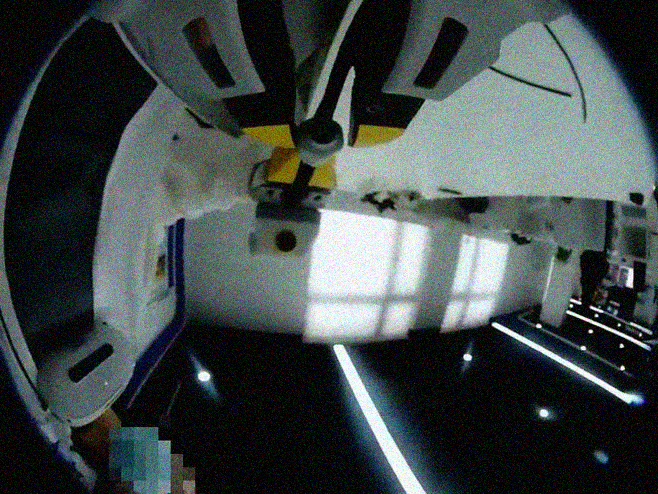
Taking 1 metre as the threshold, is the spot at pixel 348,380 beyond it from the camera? Yes
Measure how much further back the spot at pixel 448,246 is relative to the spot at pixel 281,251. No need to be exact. 2.7 metres
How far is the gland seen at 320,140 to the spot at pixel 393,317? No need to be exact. 3.2 metres
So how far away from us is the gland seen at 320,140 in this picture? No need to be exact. 0.1 metres
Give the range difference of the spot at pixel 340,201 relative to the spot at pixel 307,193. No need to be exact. 2.4 metres
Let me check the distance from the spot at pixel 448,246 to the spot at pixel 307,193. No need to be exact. 3.3 metres
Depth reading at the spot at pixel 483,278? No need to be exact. 3.1 metres
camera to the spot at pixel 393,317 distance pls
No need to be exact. 2.9 metres
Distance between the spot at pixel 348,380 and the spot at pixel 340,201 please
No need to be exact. 2.0 metres
